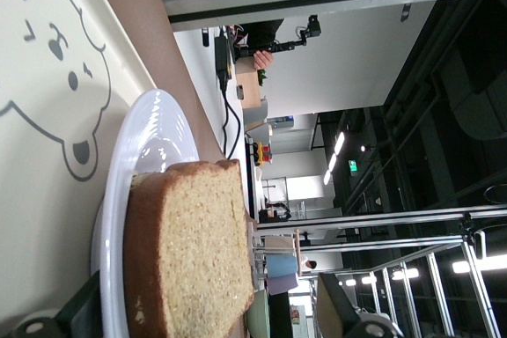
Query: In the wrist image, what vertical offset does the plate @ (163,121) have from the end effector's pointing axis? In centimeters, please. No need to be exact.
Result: up by 8 centimeters
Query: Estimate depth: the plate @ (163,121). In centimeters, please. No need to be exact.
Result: ~22 centimeters
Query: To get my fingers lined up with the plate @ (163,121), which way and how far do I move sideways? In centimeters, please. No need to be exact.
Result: left by 4 centimeters
